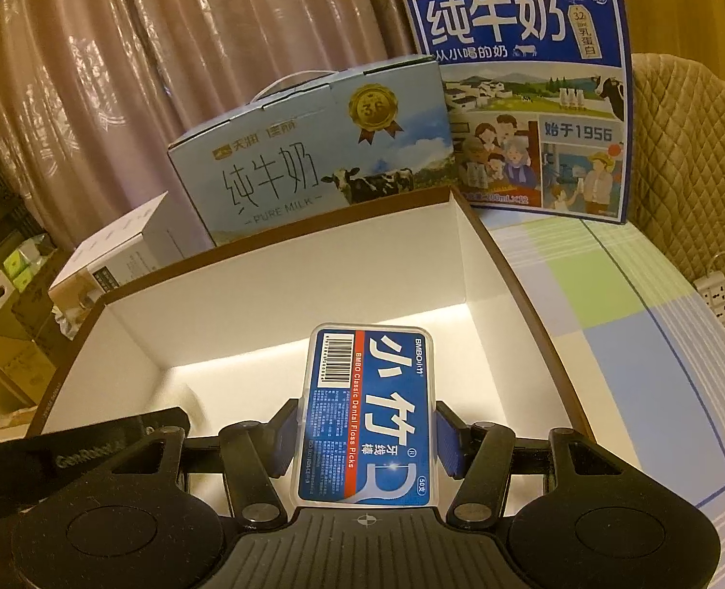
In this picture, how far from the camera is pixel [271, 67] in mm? 1068
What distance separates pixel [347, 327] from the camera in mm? 144
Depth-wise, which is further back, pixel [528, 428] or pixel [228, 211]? pixel [228, 211]
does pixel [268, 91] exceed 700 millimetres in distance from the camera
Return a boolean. False
